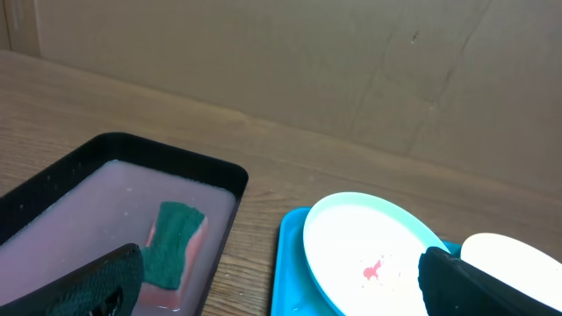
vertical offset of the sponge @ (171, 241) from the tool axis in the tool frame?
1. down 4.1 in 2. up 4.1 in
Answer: 1.
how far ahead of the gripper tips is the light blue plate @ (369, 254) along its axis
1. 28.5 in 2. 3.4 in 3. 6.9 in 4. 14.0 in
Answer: 3.
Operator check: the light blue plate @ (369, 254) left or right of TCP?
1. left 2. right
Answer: 2.
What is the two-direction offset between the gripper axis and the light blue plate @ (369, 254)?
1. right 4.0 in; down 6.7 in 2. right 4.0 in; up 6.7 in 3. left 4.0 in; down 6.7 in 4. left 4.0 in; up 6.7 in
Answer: 1.
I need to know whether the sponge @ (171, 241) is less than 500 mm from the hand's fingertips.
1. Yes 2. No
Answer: 1.
